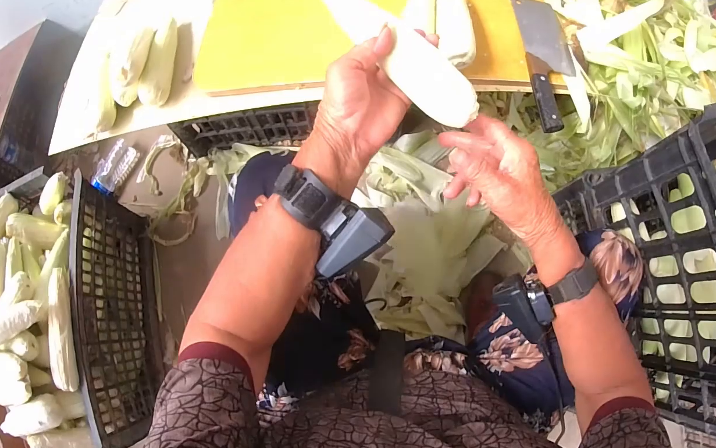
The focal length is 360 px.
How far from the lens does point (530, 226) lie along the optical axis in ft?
0.918

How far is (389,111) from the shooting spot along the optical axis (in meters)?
0.292

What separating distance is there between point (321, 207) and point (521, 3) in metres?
0.520

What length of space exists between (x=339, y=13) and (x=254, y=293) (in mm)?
258

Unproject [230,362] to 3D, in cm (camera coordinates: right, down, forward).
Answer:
(-9.8, 10.2, 24.1)

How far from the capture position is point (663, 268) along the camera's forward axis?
0.386 metres

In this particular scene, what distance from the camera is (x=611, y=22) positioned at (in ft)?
1.311

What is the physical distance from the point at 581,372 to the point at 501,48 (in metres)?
0.452

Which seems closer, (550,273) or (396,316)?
(550,273)

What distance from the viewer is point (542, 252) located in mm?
286

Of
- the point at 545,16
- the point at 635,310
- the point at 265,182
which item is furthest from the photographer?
the point at 545,16

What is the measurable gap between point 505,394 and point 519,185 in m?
0.244

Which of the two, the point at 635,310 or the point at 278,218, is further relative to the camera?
the point at 635,310

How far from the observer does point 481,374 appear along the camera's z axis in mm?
368

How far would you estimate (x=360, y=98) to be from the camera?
26.4cm

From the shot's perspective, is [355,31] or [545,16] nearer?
[355,31]

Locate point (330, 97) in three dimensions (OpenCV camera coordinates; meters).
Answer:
(-0.023, -0.097, 0.265)

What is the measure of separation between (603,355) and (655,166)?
0.230 m

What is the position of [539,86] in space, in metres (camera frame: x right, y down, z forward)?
(0.247, -0.192, 0.423)

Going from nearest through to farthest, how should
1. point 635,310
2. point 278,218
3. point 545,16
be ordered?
1. point 278,218
2. point 635,310
3. point 545,16

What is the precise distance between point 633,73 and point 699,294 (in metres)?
0.394

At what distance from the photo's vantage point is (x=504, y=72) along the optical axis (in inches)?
17.64

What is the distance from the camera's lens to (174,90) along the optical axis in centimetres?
46.2
